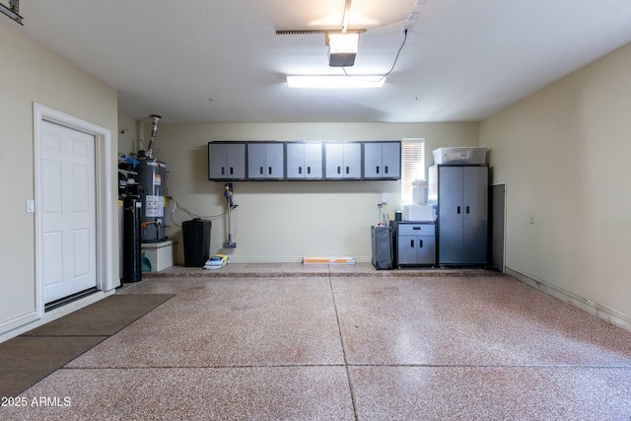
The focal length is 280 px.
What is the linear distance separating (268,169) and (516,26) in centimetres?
385

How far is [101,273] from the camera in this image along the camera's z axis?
378cm

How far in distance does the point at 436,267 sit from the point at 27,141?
18.7 feet

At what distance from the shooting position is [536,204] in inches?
157

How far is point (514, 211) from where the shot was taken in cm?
446

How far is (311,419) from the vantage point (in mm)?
1603

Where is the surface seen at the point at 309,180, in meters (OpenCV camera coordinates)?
(-0.12, -0.57, 5.35)

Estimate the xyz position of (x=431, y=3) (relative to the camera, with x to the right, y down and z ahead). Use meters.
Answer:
(0.94, -1.68, 2.24)

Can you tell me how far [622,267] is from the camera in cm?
281

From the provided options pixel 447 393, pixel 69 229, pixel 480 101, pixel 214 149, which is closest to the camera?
pixel 447 393

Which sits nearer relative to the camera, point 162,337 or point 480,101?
point 162,337

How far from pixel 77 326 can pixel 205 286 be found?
5.18 feet

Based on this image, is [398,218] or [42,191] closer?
[42,191]

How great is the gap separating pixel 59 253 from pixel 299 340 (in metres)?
3.03

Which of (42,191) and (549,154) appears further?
(549,154)

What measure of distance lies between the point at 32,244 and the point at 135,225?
152 cm

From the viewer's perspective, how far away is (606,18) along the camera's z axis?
235cm

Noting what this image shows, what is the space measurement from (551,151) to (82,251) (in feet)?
20.8

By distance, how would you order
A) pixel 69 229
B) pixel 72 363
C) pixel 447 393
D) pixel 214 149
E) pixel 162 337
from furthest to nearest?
1. pixel 214 149
2. pixel 69 229
3. pixel 162 337
4. pixel 72 363
5. pixel 447 393

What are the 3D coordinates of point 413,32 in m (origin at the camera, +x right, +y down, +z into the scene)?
(0.93, -1.68, 2.61)

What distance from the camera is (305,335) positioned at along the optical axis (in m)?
2.61

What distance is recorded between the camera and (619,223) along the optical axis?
2840 millimetres

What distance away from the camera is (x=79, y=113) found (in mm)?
3324
